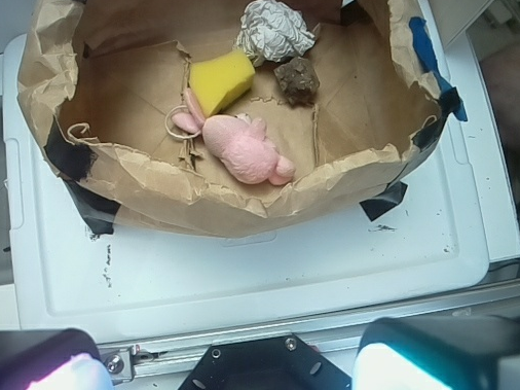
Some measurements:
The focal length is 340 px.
From the white tray at [247, 272], how far is the crumpled paper ball at [276, 31]?
19.3 cm
please estimate depth for the pink plush toy
24.9 cm
Guess how far the brown paper basin is from the lens.
16.1 cm
Before I do anything, I need to know how wide the yellow sponge wedge is.
5.4 cm
